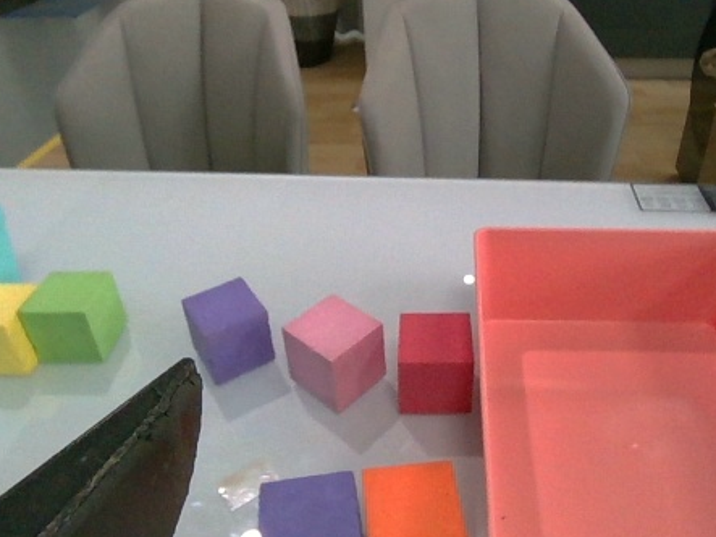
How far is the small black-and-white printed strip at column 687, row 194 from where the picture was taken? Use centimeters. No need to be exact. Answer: 81
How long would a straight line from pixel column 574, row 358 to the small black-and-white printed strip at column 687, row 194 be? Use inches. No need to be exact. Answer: 15
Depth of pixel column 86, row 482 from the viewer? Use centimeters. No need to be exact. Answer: 8
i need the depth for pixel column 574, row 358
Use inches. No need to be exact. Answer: 23
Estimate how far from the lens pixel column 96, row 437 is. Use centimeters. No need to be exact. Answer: 8
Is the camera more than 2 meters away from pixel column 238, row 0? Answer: No.
